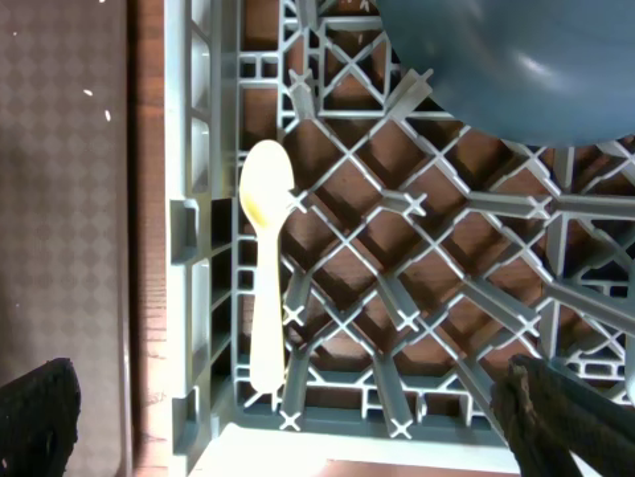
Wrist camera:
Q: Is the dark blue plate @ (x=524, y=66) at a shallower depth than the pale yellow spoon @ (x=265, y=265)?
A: yes
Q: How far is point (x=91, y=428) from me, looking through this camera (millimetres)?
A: About 307mm.
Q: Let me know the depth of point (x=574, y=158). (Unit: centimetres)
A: Approximately 26.9cm.
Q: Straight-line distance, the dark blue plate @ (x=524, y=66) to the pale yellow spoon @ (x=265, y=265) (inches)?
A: roughly 6.6in
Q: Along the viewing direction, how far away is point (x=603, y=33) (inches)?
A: Estimated at 6.9in.
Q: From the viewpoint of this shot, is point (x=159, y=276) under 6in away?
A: no
